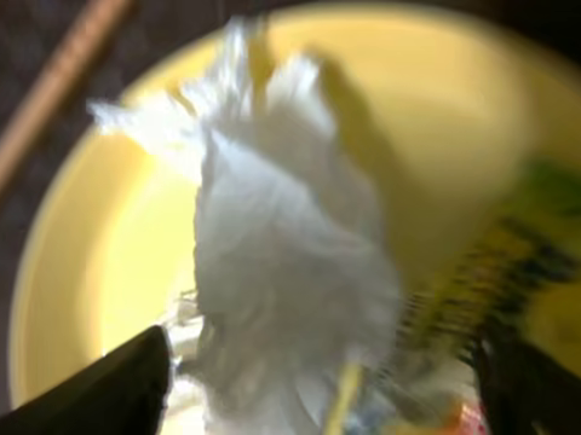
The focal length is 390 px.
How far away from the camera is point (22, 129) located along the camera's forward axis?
14.2 centimetres

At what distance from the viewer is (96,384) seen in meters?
0.07

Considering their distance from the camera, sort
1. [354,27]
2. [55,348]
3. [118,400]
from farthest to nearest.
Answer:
[55,348], [354,27], [118,400]

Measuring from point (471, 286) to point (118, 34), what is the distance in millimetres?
140

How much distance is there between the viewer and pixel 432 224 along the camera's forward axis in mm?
113

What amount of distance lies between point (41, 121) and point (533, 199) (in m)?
0.16

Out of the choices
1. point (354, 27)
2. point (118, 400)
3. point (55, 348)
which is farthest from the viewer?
point (55, 348)

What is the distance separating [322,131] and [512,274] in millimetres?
66

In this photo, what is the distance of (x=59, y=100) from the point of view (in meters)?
0.14

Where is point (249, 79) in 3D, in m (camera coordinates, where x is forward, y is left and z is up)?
(0.108, 0.011, 0.038)

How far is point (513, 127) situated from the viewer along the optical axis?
0.329ft

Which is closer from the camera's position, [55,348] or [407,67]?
[407,67]

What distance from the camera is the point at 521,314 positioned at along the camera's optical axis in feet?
0.34

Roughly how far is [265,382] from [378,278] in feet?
0.12

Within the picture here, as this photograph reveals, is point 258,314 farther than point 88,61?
No

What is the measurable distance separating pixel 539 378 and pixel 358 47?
0.290 ft

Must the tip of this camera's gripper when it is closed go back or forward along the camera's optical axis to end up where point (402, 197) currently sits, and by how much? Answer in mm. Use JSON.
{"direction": "forward", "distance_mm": 20}

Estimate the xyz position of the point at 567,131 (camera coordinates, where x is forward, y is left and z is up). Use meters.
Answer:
(0.096, -0.071, 0.022)

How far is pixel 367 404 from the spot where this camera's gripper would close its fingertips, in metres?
0.02

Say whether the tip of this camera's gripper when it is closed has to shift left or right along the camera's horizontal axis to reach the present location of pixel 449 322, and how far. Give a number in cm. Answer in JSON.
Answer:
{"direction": "right", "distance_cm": 3.8}

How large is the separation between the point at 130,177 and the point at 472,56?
0.342ft

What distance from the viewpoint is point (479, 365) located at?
0.09 m

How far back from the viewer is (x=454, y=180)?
11.0cm

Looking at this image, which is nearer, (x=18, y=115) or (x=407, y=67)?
(x=407, y=67)

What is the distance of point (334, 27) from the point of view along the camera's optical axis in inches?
4.08

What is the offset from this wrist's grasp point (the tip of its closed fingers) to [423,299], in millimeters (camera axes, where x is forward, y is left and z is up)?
(17, -33, 11)

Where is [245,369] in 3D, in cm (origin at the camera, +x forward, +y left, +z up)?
(9.2, 1.0, -3.5)
